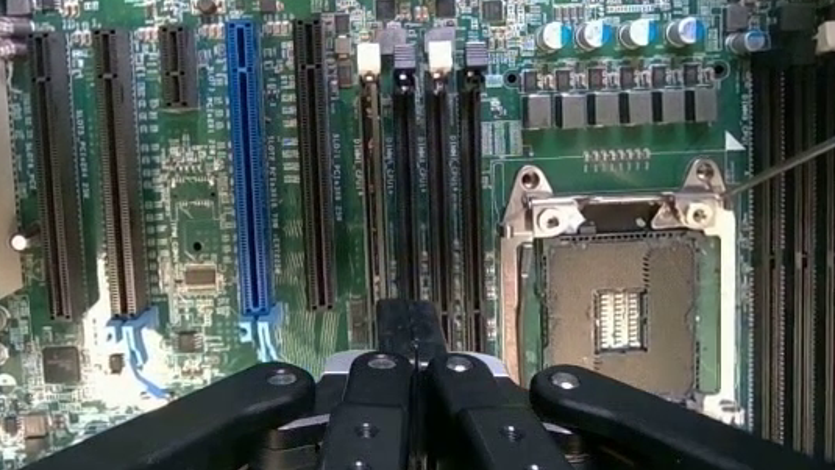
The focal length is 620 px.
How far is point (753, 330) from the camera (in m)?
0.200
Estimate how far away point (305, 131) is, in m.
0.192
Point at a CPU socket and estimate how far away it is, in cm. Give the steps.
Position in the image: (615, 305)
Endpoints: (503, 298), (736, 290)
Span in pixels = sqrt((736 - 503)^2 + (298 - 290)^2) = 233 px
True span ≈ 7.6 cm
Distance = focal length * true span / span in pixels = 620 * 7.6 / 233 = 20.2 cm
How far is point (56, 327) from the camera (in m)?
0.201
